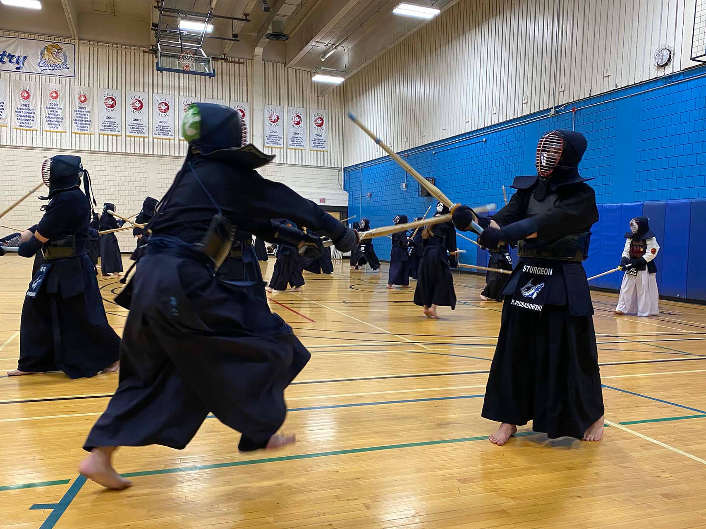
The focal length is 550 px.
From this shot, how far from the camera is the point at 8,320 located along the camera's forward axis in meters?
7.25

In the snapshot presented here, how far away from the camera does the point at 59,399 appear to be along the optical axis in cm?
394

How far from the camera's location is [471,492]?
2.62 m

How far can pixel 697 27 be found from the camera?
391 inches

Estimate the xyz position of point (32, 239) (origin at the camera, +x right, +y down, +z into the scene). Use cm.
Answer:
(-249, -20, 426)

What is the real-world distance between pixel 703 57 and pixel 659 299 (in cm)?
466

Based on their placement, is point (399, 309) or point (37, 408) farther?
point (399, 309)

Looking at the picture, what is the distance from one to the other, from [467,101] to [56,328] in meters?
14.4

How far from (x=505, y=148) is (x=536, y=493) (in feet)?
44.1

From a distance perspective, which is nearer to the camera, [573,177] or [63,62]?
[573,177]

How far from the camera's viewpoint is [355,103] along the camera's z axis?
23890 millimetres

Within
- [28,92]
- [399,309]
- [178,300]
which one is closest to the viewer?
[178,300]

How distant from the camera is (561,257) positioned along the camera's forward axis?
3.17 meters

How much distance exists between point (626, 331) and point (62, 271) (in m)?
6.77

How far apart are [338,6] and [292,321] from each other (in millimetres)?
12043

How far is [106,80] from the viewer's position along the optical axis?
2129 cm

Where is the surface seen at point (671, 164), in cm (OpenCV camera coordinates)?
(627, -198, 1079)

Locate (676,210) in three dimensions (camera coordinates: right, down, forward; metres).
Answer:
(6.30, -1.05, 10.64)

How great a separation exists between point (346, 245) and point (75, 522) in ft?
5.42

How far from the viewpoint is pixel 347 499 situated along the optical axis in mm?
2516

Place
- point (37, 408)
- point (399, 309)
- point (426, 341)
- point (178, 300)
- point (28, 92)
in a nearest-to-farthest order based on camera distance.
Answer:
point (178, 300), point (37, 408), point (426, 341), point (399, 309), point (28, 92)

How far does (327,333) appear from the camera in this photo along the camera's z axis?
6849 mm

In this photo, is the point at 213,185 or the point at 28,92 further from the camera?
the point at 28,92
